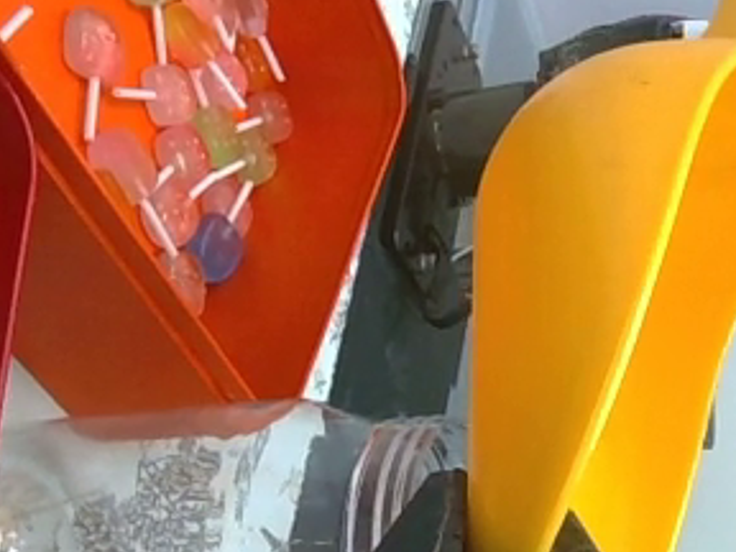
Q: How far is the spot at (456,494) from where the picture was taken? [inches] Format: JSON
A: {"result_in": 5.1}
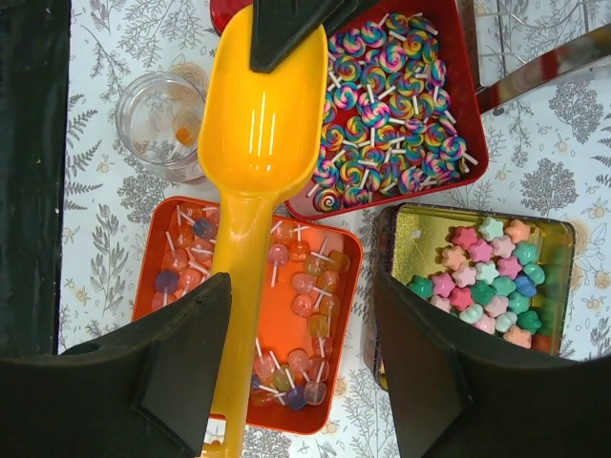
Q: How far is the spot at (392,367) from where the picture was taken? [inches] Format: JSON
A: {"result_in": 4.5}
